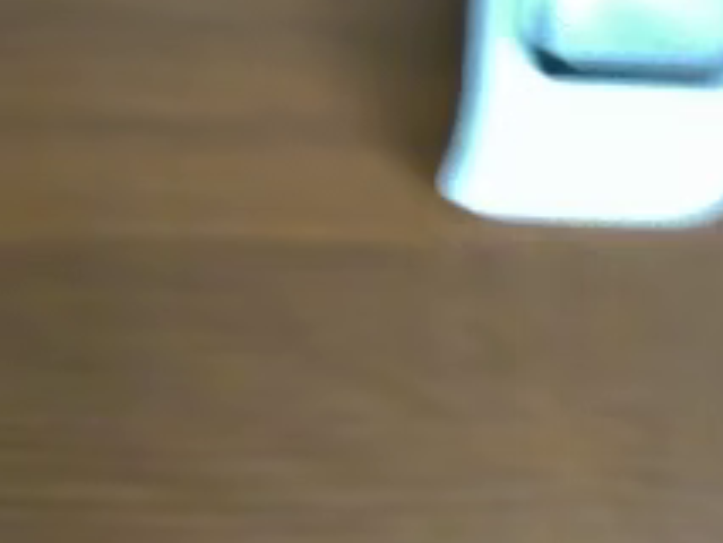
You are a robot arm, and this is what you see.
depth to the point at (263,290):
37.0 cm
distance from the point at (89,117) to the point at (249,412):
11.4 cm
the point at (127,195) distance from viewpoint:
37.0 cm
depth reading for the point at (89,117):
37.4 cm
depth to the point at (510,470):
36.9 cm
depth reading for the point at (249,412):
36.1 cm
